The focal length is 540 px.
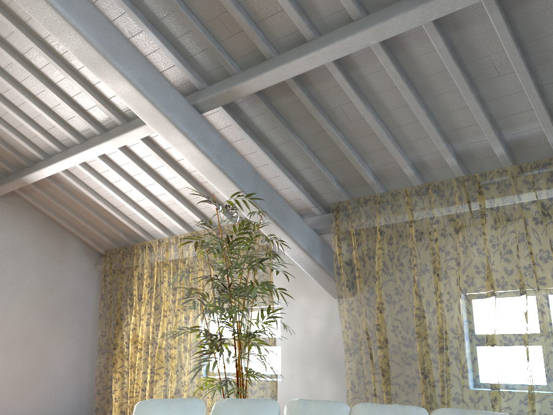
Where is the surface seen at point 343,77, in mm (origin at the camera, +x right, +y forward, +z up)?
(548, 4435, 1068)

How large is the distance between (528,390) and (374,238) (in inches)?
173

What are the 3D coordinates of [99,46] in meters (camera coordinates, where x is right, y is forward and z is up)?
(-1.39, 4.27, 1.26)

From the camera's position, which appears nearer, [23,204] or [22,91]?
[22,91]

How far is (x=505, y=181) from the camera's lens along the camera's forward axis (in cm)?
1029

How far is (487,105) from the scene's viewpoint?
4.32m

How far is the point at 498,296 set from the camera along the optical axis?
33.2 feet

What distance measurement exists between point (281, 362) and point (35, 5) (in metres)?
4.88

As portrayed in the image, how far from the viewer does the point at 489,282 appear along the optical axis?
47.5 feet

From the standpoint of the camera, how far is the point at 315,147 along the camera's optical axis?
5337 mm

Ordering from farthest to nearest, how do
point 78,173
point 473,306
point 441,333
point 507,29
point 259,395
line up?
point 441,333
point 259,395
point 473,306
point 78,173
point 507,29

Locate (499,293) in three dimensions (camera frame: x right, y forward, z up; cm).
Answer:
(416, 1010, -159)

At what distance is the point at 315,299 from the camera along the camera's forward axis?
266 inches

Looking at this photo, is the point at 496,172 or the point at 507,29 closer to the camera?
the point at 507,29

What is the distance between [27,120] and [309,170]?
3384mm

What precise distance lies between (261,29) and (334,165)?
5.41 ft

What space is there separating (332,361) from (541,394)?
4820 mm

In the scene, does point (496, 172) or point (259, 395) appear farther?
point (259, 395)

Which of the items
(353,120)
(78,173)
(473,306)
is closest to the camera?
(353,120)

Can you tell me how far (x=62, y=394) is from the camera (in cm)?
818

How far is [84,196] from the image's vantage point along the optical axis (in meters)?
7.56

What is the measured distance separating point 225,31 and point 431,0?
1.74m

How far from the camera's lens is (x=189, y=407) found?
143 inches
